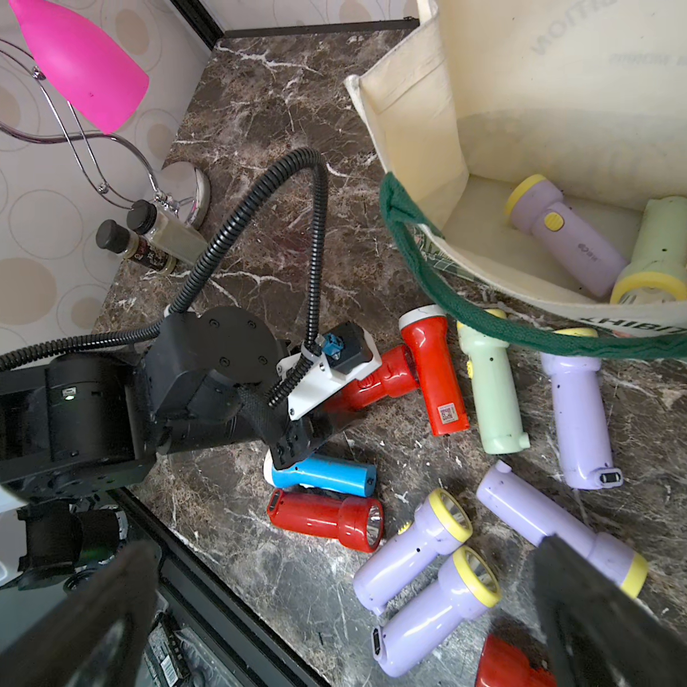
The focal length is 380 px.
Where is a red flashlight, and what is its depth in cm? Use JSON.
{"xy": [347, 521], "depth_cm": 36.7}
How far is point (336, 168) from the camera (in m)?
0.519
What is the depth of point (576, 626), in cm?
7.9
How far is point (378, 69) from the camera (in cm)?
22.4
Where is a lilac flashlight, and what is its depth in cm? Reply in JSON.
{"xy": [439, 530], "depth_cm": 32.9}
